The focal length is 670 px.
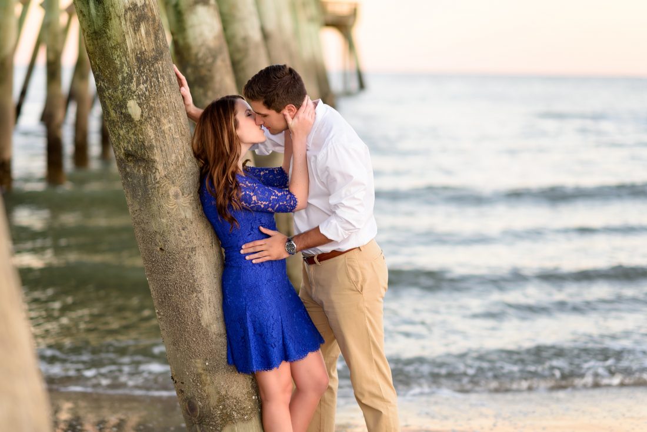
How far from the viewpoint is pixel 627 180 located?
16125mm

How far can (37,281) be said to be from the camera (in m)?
7.76

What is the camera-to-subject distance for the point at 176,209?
2680mm

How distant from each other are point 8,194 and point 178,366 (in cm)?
1131

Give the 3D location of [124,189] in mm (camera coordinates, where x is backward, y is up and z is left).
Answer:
(-2766, 110, 821)

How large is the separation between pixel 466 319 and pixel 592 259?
11.1 ft

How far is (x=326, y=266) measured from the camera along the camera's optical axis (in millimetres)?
3117

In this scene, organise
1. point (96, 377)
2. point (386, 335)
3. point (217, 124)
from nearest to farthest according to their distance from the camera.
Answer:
point (217, 124) → point (96, 377) → point (386, 335)

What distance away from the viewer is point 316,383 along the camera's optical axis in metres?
2.98

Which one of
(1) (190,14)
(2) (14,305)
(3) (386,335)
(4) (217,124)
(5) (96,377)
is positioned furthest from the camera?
(3) (386,335)

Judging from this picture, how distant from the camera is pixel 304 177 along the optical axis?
116 inches

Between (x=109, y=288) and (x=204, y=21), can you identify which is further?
(x=109, y=288)

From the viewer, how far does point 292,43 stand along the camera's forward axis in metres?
11.0

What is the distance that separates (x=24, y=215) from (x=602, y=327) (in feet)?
30.4

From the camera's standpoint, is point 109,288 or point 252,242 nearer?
point 252,242

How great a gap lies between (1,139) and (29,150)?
945cm

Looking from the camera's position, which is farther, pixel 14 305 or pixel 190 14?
pixel 190 14

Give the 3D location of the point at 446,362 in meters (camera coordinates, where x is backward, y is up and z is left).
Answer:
(-5.77, -1.26, -1.05)

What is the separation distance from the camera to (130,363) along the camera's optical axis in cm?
552

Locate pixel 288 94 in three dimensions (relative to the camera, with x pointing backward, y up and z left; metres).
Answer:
(-2.87, 0.52, 0.15)

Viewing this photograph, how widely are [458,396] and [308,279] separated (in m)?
2.36

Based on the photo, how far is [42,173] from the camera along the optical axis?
53.0 feet

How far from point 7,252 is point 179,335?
164 cm
